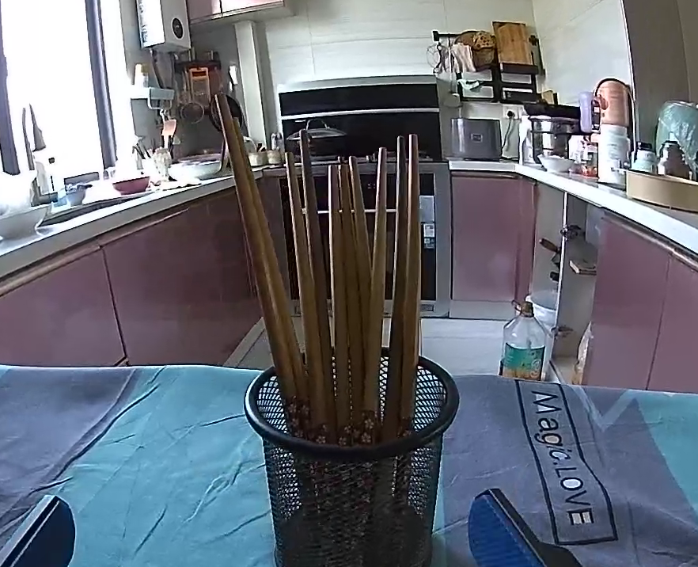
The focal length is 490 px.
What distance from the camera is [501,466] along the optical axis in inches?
10.20

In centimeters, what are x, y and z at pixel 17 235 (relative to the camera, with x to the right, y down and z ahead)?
(-75.5, -14.2, 93.8)

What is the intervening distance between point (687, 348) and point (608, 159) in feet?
3.066

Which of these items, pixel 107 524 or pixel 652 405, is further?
pixel 652 405

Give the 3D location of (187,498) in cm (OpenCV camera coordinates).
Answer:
(-8.7, 11.7, 23.7)

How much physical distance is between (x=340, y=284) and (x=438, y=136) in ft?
7.696

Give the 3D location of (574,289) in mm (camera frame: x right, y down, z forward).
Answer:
(754, -6, 1506)

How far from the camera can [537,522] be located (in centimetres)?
21.4

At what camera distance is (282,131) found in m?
2.584

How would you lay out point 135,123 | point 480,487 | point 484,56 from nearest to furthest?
point 480,487
point 135,123
point 484,56

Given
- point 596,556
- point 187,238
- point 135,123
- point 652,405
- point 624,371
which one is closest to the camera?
point 596,556

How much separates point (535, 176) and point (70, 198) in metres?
1.661

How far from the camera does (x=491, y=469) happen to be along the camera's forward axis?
259mm

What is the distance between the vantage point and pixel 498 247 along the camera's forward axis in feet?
7.068

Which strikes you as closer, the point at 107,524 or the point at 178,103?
the point at 107,524

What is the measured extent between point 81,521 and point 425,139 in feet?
7.932

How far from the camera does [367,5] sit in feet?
7.711

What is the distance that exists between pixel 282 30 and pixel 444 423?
2.750 m

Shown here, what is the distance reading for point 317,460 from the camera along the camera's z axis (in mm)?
150

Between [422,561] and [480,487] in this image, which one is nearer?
[422,561]

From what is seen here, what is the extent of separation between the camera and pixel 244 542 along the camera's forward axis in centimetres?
20.8

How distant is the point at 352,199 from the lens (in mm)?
243

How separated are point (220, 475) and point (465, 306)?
210.1cm
